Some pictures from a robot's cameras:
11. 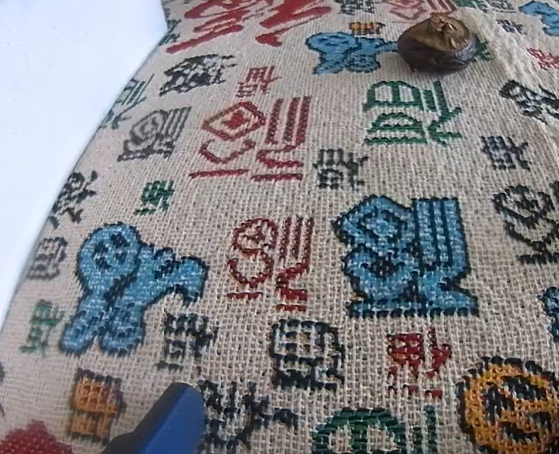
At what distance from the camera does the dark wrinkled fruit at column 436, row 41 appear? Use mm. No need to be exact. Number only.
195
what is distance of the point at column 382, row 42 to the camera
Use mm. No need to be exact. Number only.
242
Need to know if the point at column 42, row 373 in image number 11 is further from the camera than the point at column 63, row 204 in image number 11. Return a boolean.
false
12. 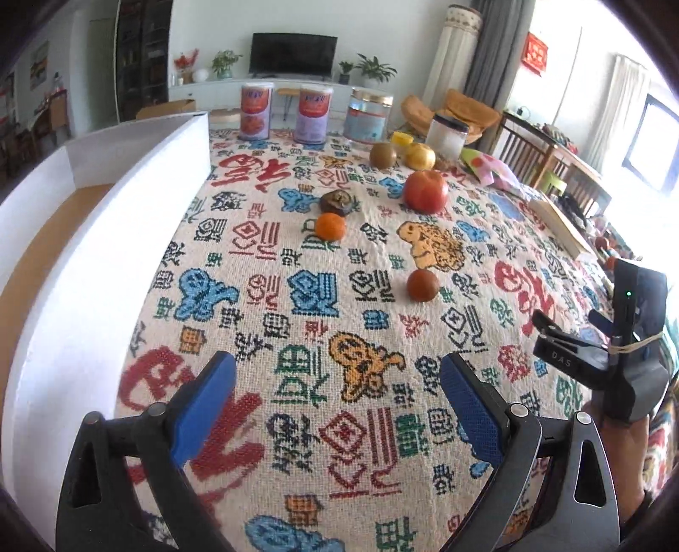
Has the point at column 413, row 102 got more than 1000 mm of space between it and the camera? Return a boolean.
true
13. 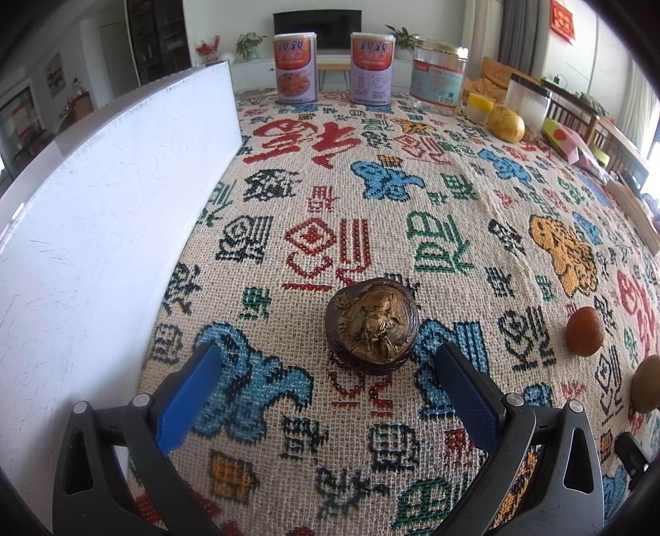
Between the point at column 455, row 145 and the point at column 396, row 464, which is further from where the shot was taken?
point at column 455, row 145
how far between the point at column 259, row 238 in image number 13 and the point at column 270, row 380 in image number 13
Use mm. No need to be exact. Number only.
89
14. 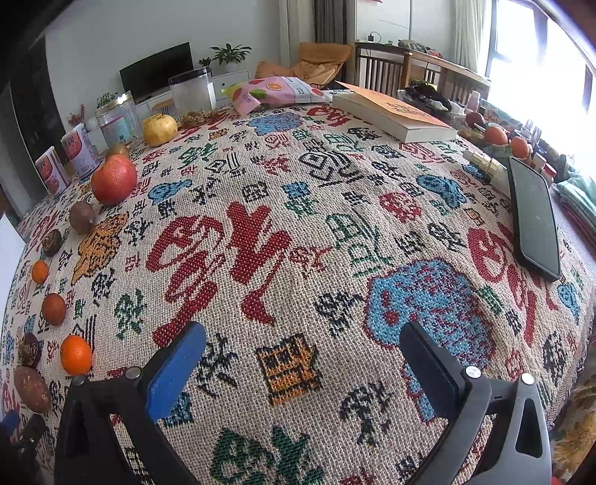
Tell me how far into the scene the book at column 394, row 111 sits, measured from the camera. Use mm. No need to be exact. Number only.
270
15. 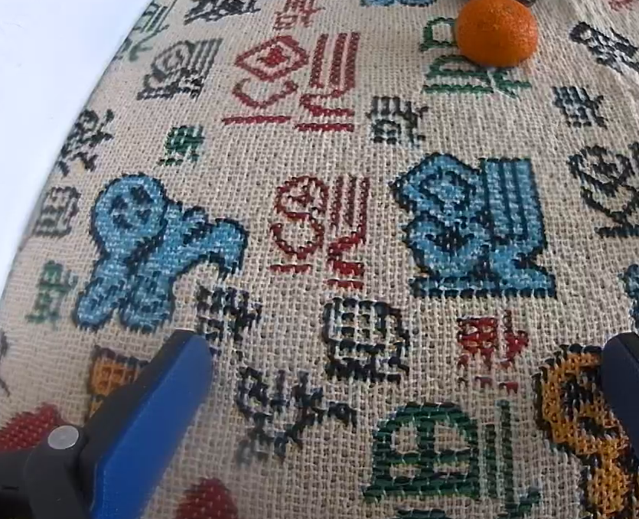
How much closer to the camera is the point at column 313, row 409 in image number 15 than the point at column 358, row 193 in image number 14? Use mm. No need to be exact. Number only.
92
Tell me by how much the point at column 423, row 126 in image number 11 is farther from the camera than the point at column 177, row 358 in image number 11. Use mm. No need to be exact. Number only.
52
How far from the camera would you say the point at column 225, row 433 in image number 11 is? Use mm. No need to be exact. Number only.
111
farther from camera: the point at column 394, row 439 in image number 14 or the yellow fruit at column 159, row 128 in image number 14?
yellow fruit at column 159, row 128 in image number 14
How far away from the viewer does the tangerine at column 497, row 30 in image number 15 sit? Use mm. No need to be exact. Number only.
147
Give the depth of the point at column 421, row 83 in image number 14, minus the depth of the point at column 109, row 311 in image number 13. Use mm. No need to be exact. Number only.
459
